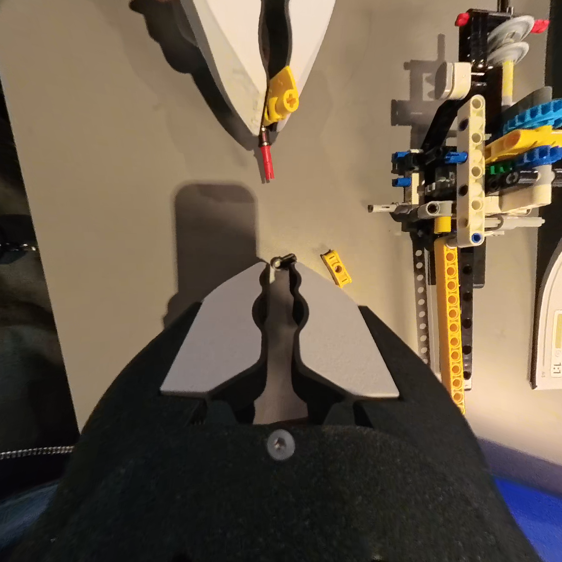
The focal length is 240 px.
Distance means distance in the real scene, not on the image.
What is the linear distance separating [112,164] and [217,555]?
6.85 inches

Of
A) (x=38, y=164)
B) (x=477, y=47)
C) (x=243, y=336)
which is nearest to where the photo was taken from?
(x=243, y=336)

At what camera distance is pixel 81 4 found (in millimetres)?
132

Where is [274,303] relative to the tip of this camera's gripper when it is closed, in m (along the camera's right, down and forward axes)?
(-0.004, 0.023, 0.005)

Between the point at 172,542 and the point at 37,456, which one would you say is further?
the point at 37,456

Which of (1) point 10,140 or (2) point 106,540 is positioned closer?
(2) point 106,540

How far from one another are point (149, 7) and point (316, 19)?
109 millimetres

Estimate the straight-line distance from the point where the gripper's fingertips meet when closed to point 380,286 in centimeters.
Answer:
6.7

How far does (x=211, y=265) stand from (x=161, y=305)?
0.04 metres

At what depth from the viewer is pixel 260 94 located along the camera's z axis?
0.329 feet

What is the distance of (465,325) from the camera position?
146 mm

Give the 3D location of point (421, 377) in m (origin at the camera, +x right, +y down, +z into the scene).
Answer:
(0.041, 0.028, 0.069)

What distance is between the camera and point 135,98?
137mm

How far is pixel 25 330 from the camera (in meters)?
0.15

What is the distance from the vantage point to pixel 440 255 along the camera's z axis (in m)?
0.13

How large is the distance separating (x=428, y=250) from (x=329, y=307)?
9.3cm

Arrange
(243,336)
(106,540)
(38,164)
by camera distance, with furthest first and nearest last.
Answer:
1. (38,164)
2. (243,336)
3. (106,540)

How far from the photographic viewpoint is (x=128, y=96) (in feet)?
0.45

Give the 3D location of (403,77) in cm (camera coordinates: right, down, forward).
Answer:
(7.7, -12.8, 14.9)

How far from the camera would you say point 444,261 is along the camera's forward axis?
0.13 metres

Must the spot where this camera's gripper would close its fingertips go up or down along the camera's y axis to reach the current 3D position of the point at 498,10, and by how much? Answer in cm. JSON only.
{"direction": "up", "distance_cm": 12.3}

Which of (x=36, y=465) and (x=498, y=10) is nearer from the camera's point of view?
(x=498, y=10)

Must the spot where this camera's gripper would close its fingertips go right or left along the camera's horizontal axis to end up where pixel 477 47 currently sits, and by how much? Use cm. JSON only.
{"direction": "right", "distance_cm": 9.3}

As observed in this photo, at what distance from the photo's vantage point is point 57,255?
0.451 ft

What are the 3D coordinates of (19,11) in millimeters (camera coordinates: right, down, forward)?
(-144, -148, 130)

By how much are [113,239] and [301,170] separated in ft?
0.40

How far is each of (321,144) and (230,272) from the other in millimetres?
98
